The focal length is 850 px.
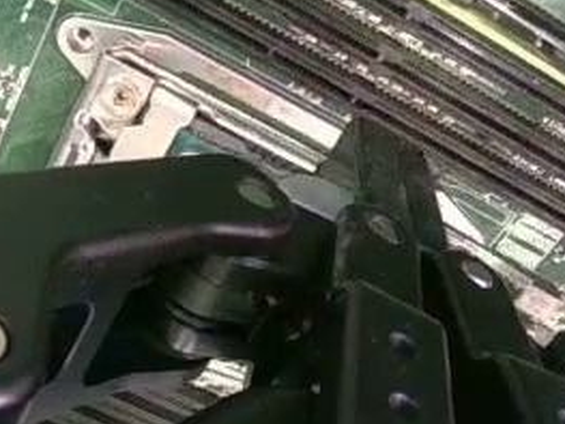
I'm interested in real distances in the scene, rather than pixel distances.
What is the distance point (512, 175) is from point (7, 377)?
0.444 feet

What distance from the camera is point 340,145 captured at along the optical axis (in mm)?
152

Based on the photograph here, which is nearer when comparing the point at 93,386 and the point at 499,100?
the point at 93,386

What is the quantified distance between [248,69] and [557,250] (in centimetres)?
8.3

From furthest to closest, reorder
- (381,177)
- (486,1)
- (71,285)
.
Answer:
(486,1), (381,177), (71,285)

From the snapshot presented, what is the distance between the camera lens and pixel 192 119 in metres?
0.18

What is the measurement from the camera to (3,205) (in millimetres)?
87

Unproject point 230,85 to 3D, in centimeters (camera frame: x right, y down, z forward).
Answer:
(-1.1, -2.6, 17.8)

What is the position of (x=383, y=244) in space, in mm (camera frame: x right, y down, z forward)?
(14, 4, 116)

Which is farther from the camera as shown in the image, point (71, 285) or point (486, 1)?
point (486, 1)

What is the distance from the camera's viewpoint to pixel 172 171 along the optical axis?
0.352ft

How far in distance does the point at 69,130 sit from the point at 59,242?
0.332ft

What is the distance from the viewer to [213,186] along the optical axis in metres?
0.11

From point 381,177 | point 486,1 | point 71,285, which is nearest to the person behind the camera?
point 71,285

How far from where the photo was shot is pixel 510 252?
196 millimetres

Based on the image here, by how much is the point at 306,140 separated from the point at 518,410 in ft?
0.33

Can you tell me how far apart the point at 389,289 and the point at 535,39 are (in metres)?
0.09

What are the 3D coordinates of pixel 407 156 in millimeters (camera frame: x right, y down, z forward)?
(22, -10, 151)

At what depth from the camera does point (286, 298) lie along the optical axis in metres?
0.11

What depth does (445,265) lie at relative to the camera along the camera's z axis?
4.80 inches

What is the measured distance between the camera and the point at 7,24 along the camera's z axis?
0.580 feet
